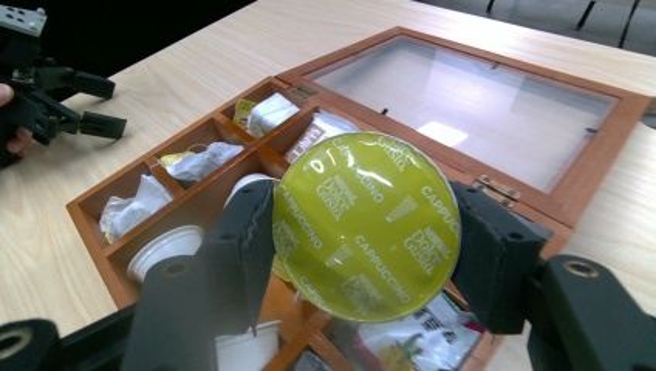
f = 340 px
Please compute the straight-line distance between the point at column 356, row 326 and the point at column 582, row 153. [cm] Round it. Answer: roughly 19 centimeters
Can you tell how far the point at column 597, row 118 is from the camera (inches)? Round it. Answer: Somewhere near 11 inches.
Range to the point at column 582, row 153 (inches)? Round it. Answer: I'd estimate 9 inches.
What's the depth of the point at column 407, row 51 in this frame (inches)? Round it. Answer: Roughly 15 inches from the viewpoint.
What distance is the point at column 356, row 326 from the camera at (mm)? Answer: The point at column 356, row 326 sits about 175 millimeters away.
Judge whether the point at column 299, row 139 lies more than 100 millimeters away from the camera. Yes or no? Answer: yes
